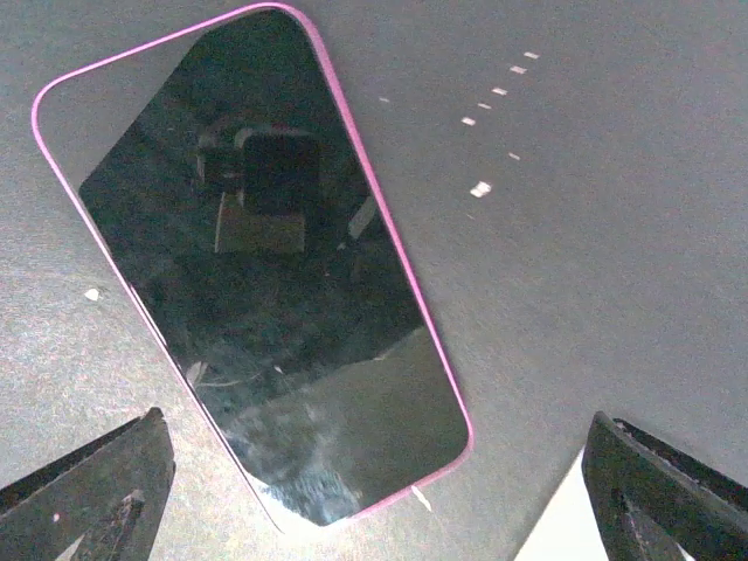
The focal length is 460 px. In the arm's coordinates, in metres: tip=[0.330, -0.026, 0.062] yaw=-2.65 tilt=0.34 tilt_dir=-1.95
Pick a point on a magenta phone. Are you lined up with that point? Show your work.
Magenta phone: pixel (231, 199)
Going straight down, the gripper lands at: (335, 352)
Offset right in the image ≈ -0.029 m
Offset up in the image ≈ 0.048 m
Image right, in the arm's axes = (cos(yaw), sin(yaw)) = (cos(-2.65), sin(-2.65)) = (-0.882, -0.472)
Image up, in the arm's axes = (-sin(yaw), cos(yaw)) = (0.472, -0.882)
Move = offset right × image right + offset up × image up = -0.029 × (-0.882, -0.472) + 0.048 × (0.472, -0.882) = (0.048, -0.029) m
New position = tip + move = (0.330, -0.026) + (0.048, -0.029) = (0.378, -0.055) m
Distance to move = √(0.048² + (-0.029)²) = 0.056 m
Lined up (within 0.02 m)? 0.056 ≥ 0.02, so no
